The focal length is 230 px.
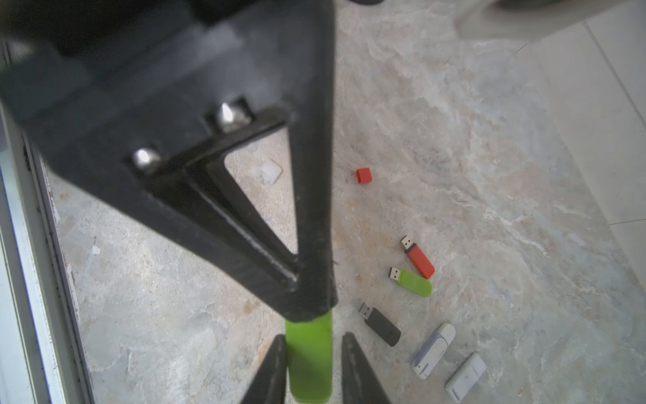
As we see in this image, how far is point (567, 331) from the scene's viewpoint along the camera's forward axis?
0.32 meters

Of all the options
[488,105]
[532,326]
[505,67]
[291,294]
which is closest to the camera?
[291,294]

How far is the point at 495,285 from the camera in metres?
0.31

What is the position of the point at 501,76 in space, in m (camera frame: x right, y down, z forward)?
(0.326, -0.223, 0.393)

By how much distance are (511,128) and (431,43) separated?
7.36 inches

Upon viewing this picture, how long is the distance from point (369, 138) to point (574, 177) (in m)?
0.37

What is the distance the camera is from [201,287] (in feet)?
0.74

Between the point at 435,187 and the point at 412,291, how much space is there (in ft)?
0.46

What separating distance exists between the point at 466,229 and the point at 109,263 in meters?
0.42

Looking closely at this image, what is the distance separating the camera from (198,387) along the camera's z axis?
0.678 ft

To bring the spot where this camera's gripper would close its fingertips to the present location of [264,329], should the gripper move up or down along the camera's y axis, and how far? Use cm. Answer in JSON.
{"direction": "down", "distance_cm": 5.8}

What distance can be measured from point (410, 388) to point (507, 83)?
1.550 feet

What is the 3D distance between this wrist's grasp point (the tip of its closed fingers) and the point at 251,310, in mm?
155

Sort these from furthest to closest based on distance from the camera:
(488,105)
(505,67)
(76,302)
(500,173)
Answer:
1. (505,67)
2. (488,105)
3. (500,173)
4. (76,302)

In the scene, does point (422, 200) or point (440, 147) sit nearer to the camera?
point (422, 200)

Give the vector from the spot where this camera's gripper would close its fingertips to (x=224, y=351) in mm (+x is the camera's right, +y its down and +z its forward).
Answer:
(-86, 72, 122)

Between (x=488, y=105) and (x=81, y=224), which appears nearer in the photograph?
(x=81, y=224)

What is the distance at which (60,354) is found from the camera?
0.19 meters

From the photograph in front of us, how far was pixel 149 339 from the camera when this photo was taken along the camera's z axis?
20.6 cm

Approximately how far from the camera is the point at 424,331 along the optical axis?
0.27 m

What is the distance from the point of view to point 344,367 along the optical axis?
0.08 metres

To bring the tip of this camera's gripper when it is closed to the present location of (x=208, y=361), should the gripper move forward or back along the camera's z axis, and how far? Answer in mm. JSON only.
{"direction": "forward", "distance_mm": 118}

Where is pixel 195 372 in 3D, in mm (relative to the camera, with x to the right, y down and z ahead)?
(-108, 135, 209)

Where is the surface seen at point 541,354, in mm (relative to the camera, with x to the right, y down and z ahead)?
(304, 173, 301)

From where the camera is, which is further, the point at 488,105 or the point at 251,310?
the point at 488,105

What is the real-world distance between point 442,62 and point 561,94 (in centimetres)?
20.1

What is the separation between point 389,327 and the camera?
9.92 inches
